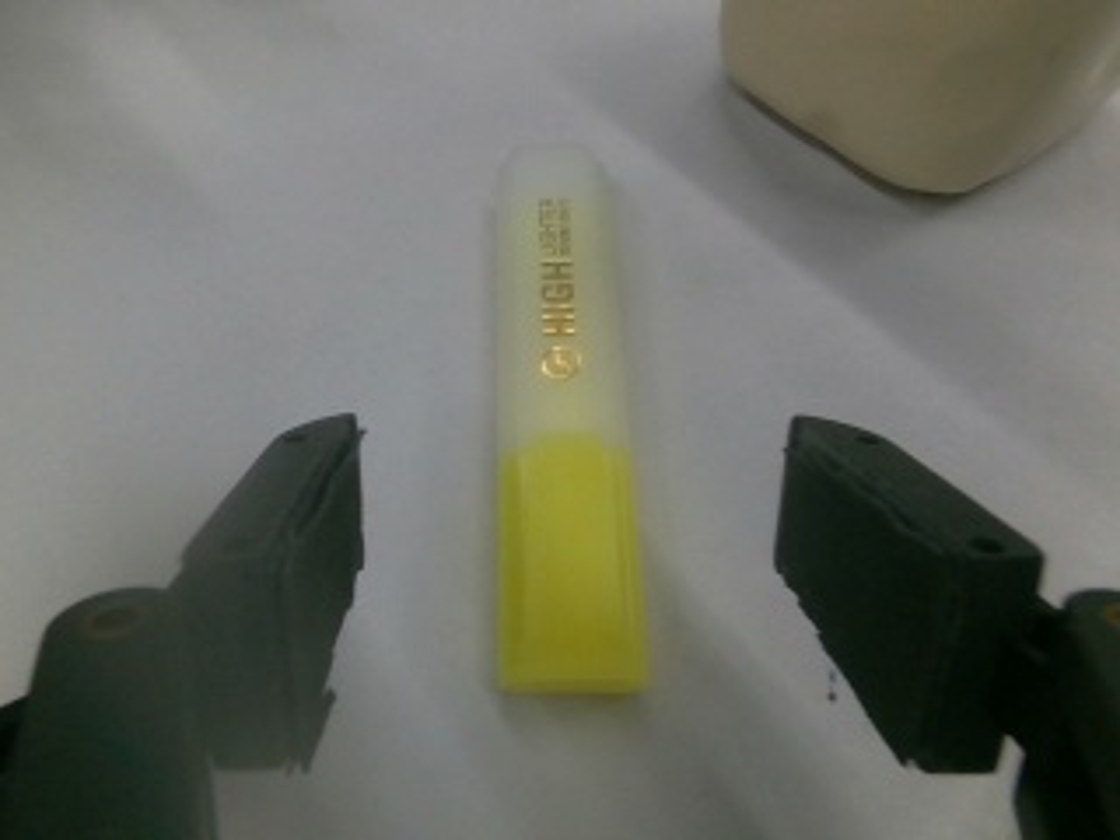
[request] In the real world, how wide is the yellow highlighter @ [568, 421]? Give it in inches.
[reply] 0.9 in
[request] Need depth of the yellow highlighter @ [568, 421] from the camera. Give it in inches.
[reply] 5.3 in
